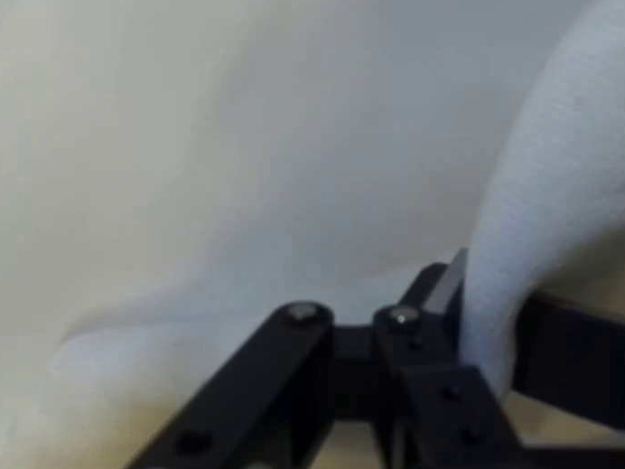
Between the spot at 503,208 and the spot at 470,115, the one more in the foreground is the spot at 503,208.
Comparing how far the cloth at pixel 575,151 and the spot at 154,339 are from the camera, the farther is the spot at 154,339.
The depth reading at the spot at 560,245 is one hundred thirty-five millimetres.
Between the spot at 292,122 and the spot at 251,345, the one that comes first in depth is the spot at 251,345.
